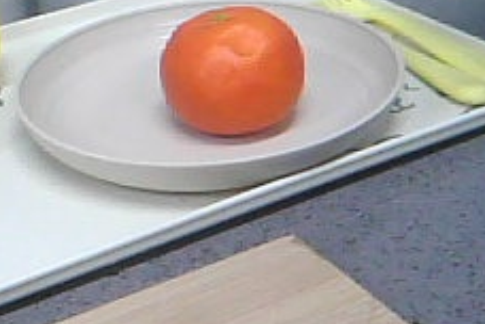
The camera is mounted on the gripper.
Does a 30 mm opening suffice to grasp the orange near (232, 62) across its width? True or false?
False
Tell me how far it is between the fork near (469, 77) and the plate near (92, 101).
201 mm
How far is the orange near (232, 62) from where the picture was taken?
485 mm
